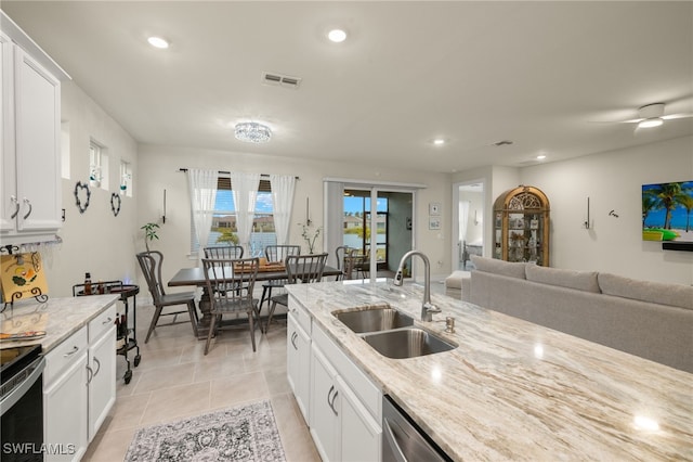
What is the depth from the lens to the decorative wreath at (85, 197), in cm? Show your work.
Edges: (81, 181), (81, 213)
Actual size parallel to the image plane: about 31.9 cm
Size in pixels = 213 - 181 = 32 px
Focal length: about 290 px
Depth = focal length * actual size / size in pixels = 290 * 31.9 / 32 = 289.1 cm
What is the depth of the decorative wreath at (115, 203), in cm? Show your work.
Edges: (115, 192), (115, 216)
Actual size parallel to the image plane: about 31.6 cm
Size in pixels = 216 - 192 = 24 px
Depth = focal length * actual size / size in pixels = 290 * 31.6 / 24 = 381.8 cm
